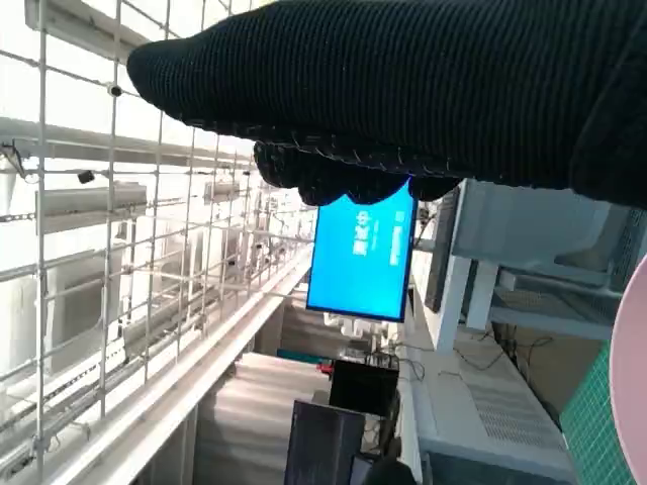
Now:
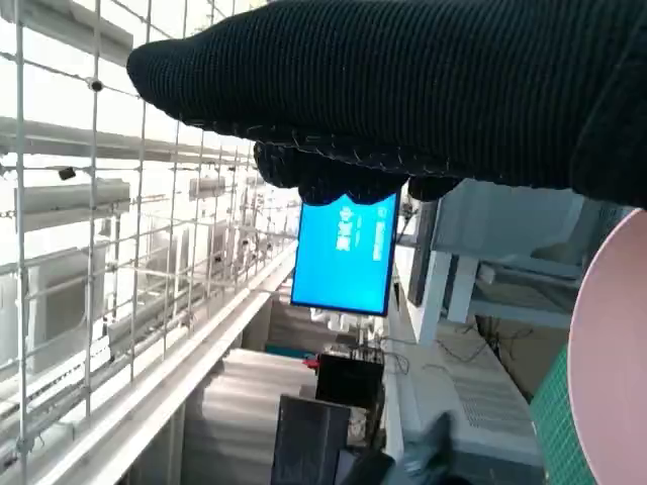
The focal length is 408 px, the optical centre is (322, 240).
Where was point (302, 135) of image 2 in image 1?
on the gripper
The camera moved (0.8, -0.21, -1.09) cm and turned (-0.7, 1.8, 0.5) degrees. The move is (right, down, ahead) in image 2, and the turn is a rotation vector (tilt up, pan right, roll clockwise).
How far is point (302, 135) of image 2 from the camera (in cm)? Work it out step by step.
Same point in image 1: it moves with the camera, so can't triangulate
Estimated depth ≈ 6.9 cm
